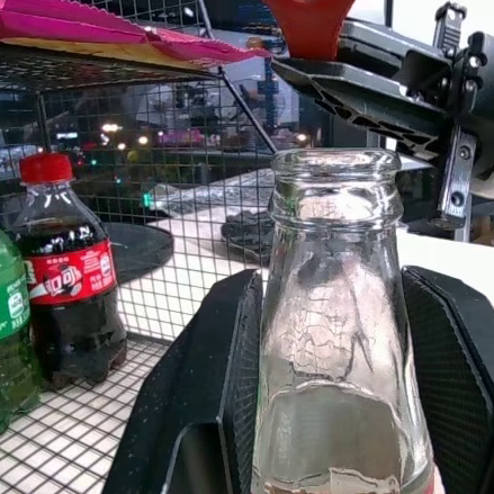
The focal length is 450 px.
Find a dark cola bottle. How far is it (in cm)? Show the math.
Position in the image: (61, 239)
Opposite edges: (45, 154), (87, 381)
Apparent span = sqrt((87 - 45)**2 + (381 - 154)**2) = 231 px
Physical span ~ 15.3 cm
Depth = focal length * physical span / apparent span = 450 * 15.3 / 231 = 29.8 cm
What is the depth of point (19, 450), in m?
0.251
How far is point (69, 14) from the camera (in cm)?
14.3
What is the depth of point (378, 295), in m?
0.093
